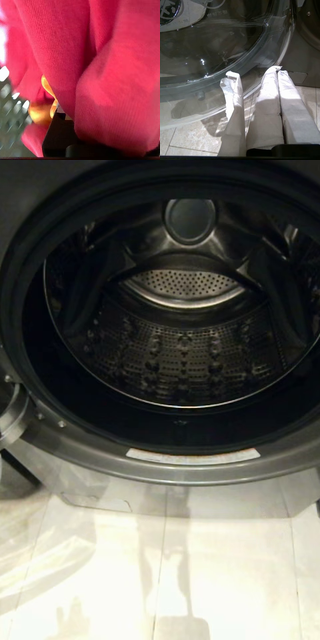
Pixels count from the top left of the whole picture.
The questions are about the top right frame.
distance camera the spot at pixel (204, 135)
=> The depth is 70.6 cm.
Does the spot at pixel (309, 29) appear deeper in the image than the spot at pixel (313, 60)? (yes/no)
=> No.
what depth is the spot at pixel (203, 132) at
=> I'd estimate 71.1 cm.
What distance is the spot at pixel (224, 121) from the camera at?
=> About 72.6 cm from the camera.
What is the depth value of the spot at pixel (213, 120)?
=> The depth is 73.4 cm.
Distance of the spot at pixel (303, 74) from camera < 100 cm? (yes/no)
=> Yes.
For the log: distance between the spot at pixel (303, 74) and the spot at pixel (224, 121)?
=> Around 44.3 cm, point to point.
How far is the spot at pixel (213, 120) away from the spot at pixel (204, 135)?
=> I get 7.6 cm.
